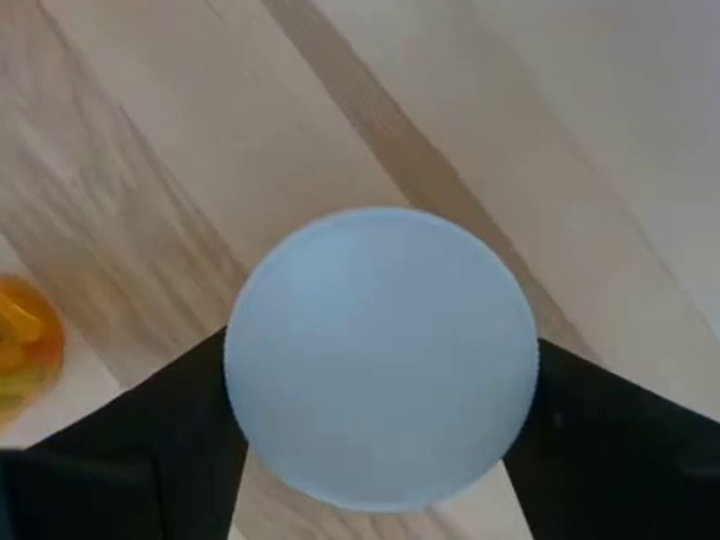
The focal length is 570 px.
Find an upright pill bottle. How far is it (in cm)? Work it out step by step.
Pixel: (382, 357)
Edges: (224, 360), (537, 360)
Span in the image = 537 - 224 = 313 px
Physical span ~ 4.5 cm
Distance from the camera = focal length * physical span / span in the image = 570 * 4.5 / 313 = 8.2 cm
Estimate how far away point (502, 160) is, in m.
0.143
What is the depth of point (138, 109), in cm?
14.4
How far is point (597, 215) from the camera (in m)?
0.144
